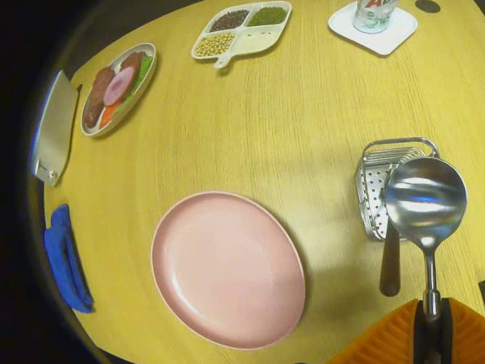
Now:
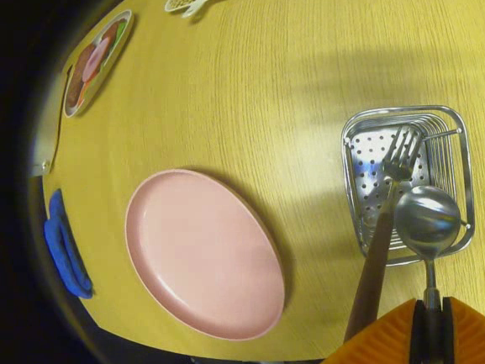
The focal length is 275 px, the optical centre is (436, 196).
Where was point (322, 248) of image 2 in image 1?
[337, 263]
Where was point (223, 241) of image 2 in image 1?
[249, 255]
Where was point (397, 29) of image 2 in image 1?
[382, 94]
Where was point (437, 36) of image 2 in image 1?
[412, 99]
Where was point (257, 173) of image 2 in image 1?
[282, 200]
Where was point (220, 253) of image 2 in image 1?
[245, 266]
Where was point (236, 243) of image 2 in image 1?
[262, 256]
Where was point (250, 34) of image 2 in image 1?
[271, 93]
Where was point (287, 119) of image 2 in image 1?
[306, 160]
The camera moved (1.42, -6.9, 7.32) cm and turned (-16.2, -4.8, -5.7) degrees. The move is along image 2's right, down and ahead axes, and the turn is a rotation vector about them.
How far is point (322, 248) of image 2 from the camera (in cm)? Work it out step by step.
Match in image 1: (337, 263)
Lens distortion: too large to triangulate
Depth ≈ 24.5 cm
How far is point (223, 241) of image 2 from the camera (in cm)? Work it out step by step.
Match in image 1: (249, 255)
Lens distortion: too large to triangulate
Depth ≈ 20.2 cm
